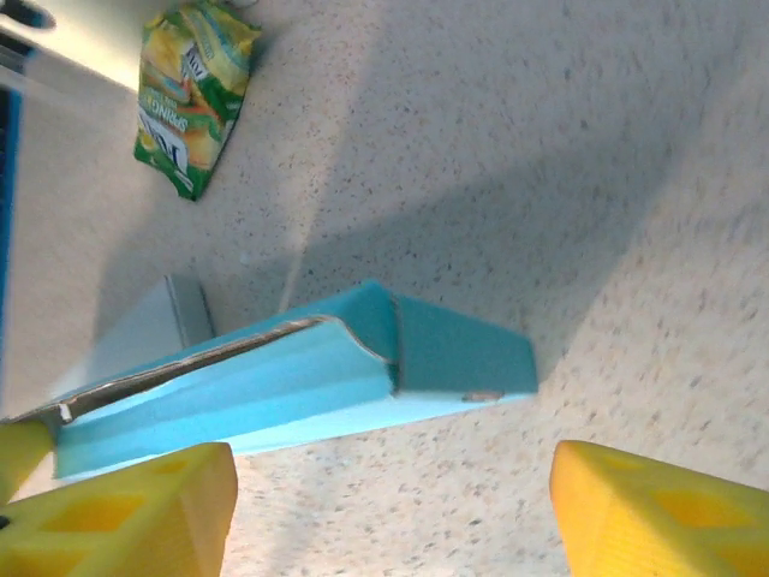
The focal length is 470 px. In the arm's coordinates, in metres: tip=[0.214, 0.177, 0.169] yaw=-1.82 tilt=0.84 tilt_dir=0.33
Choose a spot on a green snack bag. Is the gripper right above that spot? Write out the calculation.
Green snack bag: at (196, 45)
Where the gripper would land: (564, 423)
Error right in the image ≈ -0.231 m
Error up in the image ≈ 0.275 m
Image right, in the arm's axes = (cos(yaw), sin(yaw)) = (cos(-1.82), sin(-1.82)) = (-0.247, -0.969)
Image up, in the arm's axes = (-sin(yaw), cos(yaw)) = (0.969, -0.247)
Move = error right × image right + error up × image up = -0.231 × (-0.247, -0.969) + 0.275 × (0.969, -0.247) = (0.324, 0.156) m
Goal = tip + move = (0.214, 0.177) + (0.324, 0.156) = (0.538, 0.333) m
Length of the move = √(0.324² + 0.156²) = 0.360 m
Lined up (within 0.02 m)? 0.360 ≥ 0.02, so no
